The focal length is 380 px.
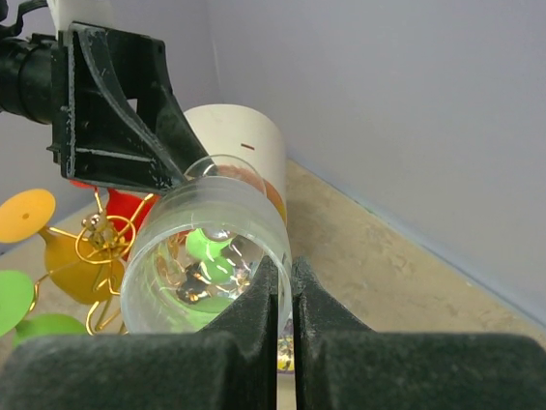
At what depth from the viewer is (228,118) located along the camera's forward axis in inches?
25.37

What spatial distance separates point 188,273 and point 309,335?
11.4 cm

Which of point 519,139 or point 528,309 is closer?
point 519,139

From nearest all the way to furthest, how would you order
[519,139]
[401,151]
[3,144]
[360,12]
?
[519,139] → [360,12] → [401,151] → [3,144]

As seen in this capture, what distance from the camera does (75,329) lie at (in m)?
0.46

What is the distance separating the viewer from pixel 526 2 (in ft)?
1.44

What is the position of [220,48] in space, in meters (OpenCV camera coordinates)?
(-0.125, -0.376, 0.934)

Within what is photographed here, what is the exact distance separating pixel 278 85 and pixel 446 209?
44.1 centimetres

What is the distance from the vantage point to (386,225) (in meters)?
0.79

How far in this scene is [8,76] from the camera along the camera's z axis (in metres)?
0.27

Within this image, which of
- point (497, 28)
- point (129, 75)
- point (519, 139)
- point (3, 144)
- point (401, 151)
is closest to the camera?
point (129, 75)

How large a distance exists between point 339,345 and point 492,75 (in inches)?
22.91

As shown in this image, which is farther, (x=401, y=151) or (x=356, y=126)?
(x=356, y=126)

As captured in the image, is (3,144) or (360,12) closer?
(360,12)

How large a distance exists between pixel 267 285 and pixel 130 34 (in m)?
0.26

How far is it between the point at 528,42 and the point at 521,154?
151 millimetres

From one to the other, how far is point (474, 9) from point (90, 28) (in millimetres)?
466

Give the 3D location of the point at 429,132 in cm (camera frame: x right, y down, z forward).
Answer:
(26.0, -11.9, 62.2)

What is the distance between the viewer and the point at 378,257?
73.5 cm

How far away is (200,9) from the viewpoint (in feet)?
2.86

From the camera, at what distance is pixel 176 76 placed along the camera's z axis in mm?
920

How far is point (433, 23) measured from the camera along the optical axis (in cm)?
52.9

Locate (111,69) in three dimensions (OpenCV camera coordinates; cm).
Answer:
(-10.5, -8.8, 25.4)
